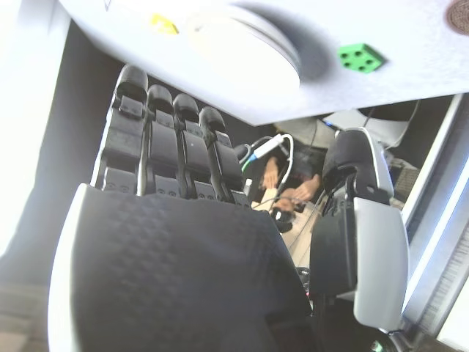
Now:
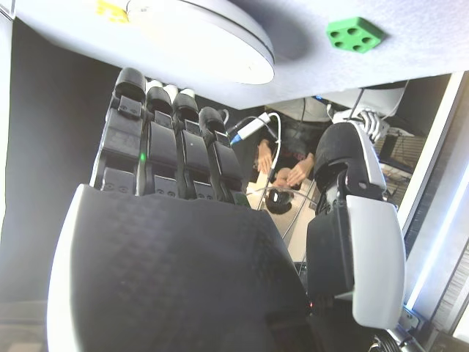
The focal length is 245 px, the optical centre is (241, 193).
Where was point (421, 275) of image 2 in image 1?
[410, 282]
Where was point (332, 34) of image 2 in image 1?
[342, 56]
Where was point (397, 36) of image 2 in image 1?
[394, 61]
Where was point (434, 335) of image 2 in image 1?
[420, 337]
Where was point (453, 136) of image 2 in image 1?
[445, 159]
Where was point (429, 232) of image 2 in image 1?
[420, 243]
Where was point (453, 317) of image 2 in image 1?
[438, 321]
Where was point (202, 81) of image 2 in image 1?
[225, 94]
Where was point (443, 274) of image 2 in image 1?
[431, 281]
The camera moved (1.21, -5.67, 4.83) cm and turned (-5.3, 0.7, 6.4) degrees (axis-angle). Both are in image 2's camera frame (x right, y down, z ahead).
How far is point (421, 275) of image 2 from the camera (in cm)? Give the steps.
Match in image 1: (410, 282)
Lens distortion: too large to triangulate
Depth: about 42.9 cm
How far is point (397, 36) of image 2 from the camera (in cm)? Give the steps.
Match in image 1: (394, 61)
Lens distortion: too large to triangulate
Depth: about 23.3 cm
